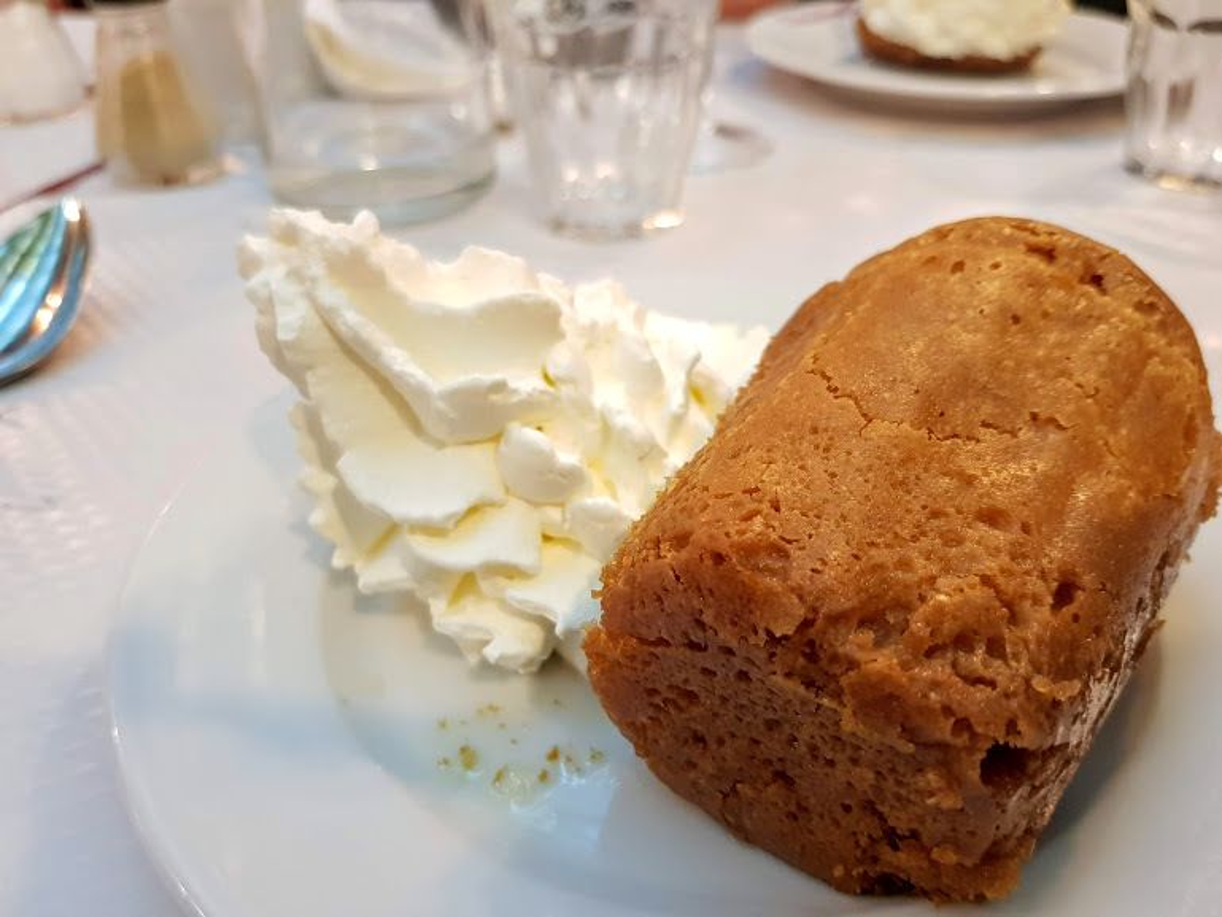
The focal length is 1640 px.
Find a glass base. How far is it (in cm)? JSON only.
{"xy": [377, 194], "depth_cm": 53.0}
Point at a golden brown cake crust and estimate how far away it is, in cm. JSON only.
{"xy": [936, 62], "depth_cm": 59.8}
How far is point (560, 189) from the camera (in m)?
0.528
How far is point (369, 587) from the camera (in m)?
0.358
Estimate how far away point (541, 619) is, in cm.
35.2
